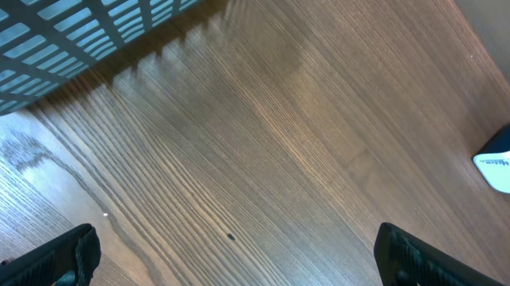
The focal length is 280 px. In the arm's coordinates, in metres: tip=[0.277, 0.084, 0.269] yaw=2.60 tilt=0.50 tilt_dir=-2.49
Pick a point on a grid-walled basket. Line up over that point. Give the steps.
Grid-walled basket: at (43, 31)
Where the gripper would land: (194, 166)
Error right in the picture ~ -0.109 m
Error up in the picture ~ 0.106 m
Picture right, in the arm's axes = (cos(yaw), sin(yaw)) = (cos(2.60), sin(2.60)) = (-0.857, 0.516)
Picture up, in the arm's axes = (-sin(yaw), cos(yaw)) = (-0.516, -0.857)
Move = error right * picture right + error up * picture up = -0.109 * (-0.857, 0.516) + 0.106 * (-0.516, -0.857) = (0.039, -0.147) m
Goal = tip + move = (0.277, 0.084) + (0.039, -0.147) = (0.316, -0.063) m
Distance to move = sqrt(0.039**2 + (-0.147)**2) = 0.152 m
Lined up already (within 0.02 m)? 0.152 >= 0.02, so no
